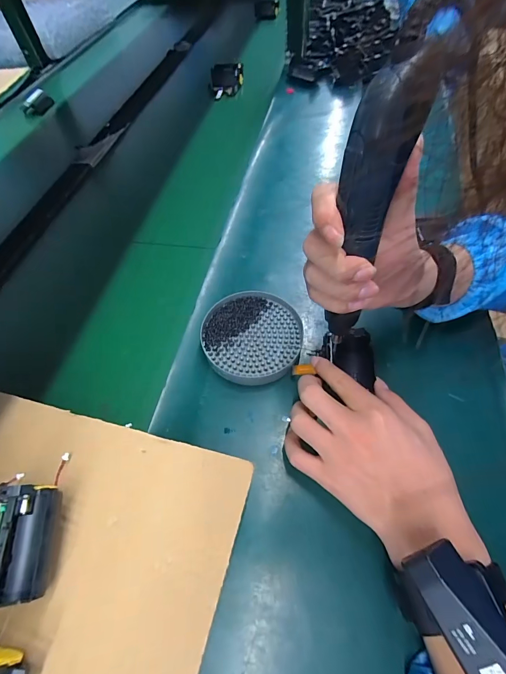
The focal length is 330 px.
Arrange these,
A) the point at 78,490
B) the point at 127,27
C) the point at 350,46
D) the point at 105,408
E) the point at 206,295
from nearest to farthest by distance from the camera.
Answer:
the point at 78,490 < the point at 105,408 < the point at 206,295 < the point at 350,46 < the point at 127,27

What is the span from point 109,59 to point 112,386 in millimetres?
1149

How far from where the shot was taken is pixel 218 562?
0.228 meters

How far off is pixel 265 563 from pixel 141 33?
1.455 meters

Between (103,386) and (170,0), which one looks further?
(170,0)

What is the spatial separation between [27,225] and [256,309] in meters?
0.386

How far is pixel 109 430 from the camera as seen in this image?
0.961 ft

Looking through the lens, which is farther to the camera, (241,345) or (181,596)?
(241,345)

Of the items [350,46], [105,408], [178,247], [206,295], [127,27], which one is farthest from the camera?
[127,27]

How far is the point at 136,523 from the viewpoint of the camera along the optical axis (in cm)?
24.6

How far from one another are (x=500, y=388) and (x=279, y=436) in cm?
23.3

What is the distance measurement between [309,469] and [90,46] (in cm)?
133.3

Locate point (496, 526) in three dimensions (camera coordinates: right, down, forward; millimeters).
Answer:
(207, 161, 284)

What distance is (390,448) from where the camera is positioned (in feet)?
0.852

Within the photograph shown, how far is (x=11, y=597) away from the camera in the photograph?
0.224m

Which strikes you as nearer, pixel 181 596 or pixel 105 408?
pixel 181 596

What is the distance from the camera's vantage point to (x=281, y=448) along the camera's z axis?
32.5cm

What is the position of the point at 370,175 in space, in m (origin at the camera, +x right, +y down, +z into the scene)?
(0.072, -0.099, 0.205)

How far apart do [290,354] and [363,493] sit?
155 millimetres

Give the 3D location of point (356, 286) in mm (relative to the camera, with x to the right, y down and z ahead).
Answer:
(77, -37, 249)

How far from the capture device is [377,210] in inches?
8.66

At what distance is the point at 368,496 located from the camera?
25.9 centimetres

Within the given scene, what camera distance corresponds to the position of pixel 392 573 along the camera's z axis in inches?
9.67
